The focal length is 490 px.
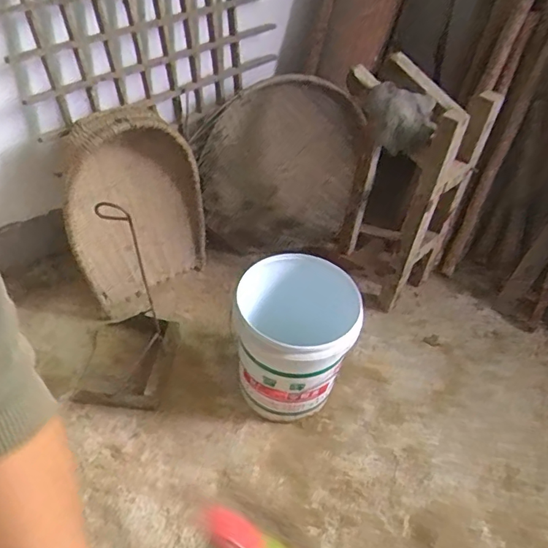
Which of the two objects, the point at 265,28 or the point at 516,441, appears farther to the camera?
the point at 265,28

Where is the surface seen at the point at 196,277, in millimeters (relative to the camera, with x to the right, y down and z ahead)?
(-267, 12, 1682)

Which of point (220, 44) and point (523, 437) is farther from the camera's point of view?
point (220, 44)

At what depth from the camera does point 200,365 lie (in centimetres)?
143.2

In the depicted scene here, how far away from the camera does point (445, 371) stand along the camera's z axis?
4.916ft

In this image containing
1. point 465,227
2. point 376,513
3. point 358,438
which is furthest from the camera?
point 465,227

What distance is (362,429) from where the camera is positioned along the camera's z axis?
1322 millimetres

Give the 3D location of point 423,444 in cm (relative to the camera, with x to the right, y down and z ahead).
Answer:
(40.0, 45.6, 130.6)

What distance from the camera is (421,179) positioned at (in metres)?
1.312

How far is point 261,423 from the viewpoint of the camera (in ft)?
4.291

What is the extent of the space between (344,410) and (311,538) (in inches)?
13.91

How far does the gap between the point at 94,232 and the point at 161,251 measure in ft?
0.717

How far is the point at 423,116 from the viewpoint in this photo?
4.232 ft

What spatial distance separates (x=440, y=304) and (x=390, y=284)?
0.223 metres

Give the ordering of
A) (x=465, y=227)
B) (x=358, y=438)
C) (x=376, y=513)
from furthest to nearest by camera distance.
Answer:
1. (x=465, y=227)
2. (x=358, y=438)
3. (x=376, y=513)

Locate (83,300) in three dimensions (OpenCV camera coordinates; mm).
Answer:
(-591, 81, 1512)

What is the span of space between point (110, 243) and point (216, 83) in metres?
0.628

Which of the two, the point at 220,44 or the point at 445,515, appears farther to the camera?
the point at 220,44

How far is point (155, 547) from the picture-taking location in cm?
106.1

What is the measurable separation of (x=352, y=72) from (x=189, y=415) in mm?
1033

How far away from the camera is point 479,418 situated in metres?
1.393

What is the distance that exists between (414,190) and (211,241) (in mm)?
766

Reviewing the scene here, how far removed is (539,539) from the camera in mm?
1155
